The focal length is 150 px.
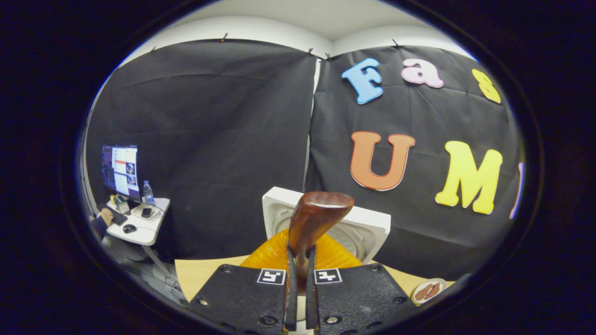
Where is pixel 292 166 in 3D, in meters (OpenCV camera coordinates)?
(-0.035, -0.031, 0.855)

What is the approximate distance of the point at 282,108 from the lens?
2.634ft

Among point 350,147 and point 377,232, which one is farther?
point 350,147

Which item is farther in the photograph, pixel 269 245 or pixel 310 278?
pixel 269 245

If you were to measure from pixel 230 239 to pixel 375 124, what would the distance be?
1150mm

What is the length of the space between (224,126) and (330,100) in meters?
0.677

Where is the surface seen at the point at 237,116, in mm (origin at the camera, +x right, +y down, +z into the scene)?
(-377, -379, 807)

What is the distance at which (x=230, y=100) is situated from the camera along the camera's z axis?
758 mm

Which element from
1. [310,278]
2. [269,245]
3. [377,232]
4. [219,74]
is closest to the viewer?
[310,278]

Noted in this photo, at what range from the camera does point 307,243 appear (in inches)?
3.66

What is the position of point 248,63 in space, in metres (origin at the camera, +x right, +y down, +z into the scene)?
(-0.352, -0.860, 0.747)

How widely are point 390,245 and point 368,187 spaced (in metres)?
0.337

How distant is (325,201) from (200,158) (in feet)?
2.958

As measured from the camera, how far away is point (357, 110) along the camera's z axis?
700 millimetres

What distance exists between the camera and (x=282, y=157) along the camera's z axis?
0.830 metres

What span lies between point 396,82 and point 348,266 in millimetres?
882

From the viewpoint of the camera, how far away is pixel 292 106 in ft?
2.730

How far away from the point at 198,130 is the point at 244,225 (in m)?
0.713

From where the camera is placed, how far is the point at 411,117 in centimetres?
49.2

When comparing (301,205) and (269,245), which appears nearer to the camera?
(301,205)

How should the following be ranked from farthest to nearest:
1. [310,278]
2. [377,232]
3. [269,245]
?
[377,232] > [269,245] > [310,278]

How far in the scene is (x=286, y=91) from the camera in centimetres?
80.6

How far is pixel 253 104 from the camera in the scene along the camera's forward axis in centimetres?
82.4
